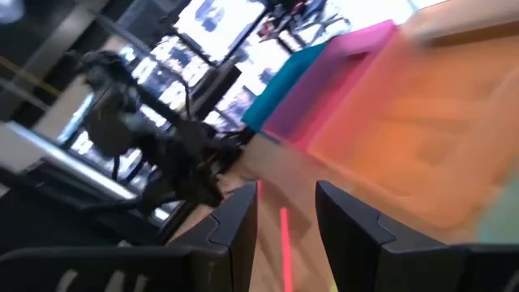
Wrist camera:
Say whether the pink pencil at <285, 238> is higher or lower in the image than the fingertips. Lower
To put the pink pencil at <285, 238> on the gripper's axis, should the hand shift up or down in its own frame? Down
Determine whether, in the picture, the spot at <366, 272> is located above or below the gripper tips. Below
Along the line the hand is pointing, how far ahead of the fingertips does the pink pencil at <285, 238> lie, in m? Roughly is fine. Approximately 0.22 m
